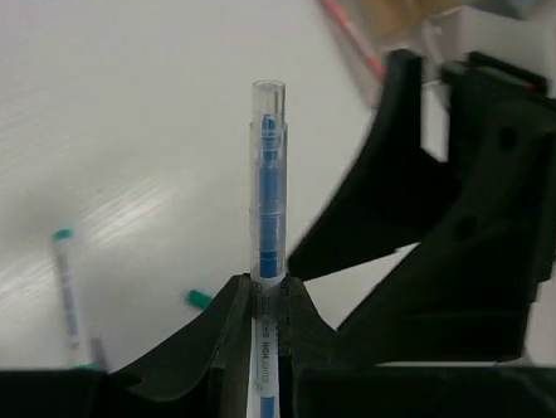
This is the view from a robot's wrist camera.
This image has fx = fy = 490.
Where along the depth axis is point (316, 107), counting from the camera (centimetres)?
I'd say 53.8 centimetres.
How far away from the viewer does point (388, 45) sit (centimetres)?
About 64.9 centimetres.
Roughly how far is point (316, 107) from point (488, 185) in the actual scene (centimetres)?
Looks like 38.6 centimetres.
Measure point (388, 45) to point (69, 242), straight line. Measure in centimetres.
Approximately 48.2 centimetres.
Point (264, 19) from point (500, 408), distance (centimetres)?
Around 53.2 centimetres, point to point.
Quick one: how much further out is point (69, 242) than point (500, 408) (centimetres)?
I'd say 31.2 centimetres.
